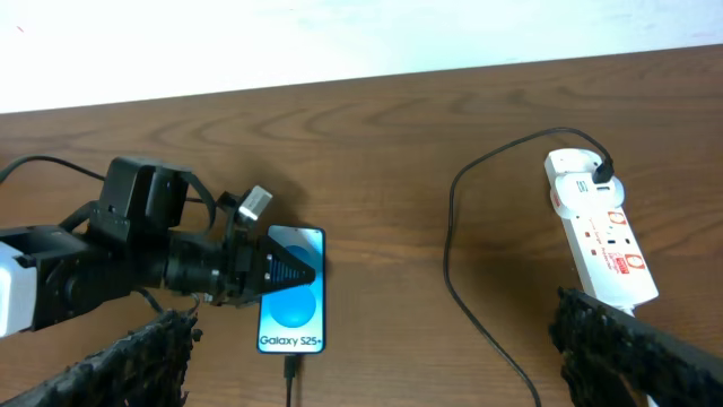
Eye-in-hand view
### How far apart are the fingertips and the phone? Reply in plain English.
36.0cm from the fingertips.

